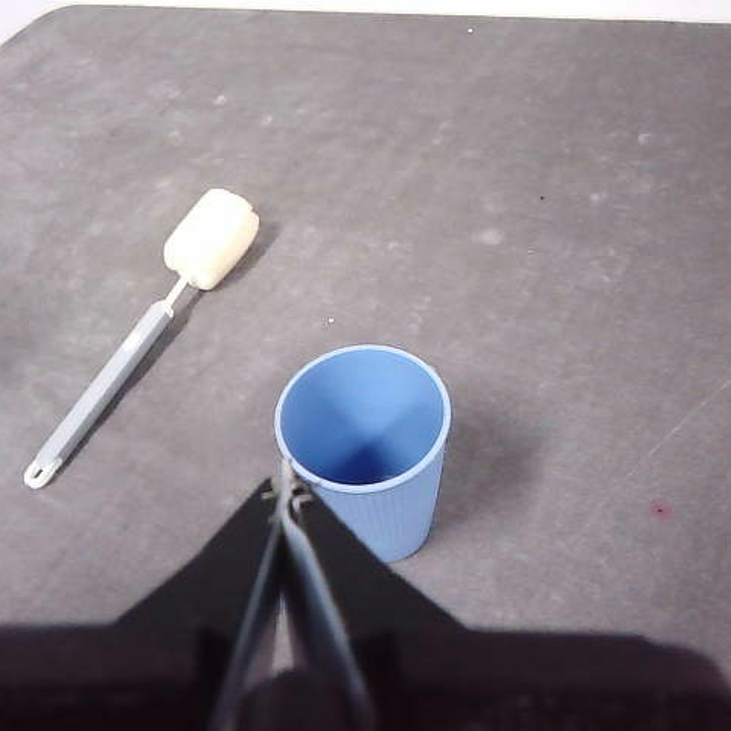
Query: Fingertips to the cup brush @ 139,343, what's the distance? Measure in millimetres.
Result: 401 millimetres
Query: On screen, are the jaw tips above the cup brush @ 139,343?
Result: no
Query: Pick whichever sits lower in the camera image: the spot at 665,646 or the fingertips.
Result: the spot at 665,646
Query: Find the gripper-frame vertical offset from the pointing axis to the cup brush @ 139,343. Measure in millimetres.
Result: down: 101 millimetres
